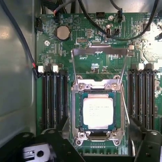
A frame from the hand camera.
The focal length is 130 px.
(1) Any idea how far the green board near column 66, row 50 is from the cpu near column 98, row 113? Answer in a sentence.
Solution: A string stretched from the green board near column 66, row 50 to the cpu near column 98, row 113 would measure 4.0 inches.
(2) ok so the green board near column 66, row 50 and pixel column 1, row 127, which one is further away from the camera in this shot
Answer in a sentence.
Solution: Of the green board near column 66, row 50 and pixel column 1, row 127, the one with the larger depth is the green board near column 66, row 50.
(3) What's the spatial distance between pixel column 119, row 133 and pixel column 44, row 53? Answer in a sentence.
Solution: As the crow flies, pixel column 119, row 133 to pixel column 44, row 53 is 6.4 inches.
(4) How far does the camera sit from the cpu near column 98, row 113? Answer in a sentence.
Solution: Seen from the camera, the cpu near column 98, row 113 lies at a depth of 7.3 inches.
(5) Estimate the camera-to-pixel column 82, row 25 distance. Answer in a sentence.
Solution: The distance from the camera to pixel column 82, row 25 is 7.8 inches.
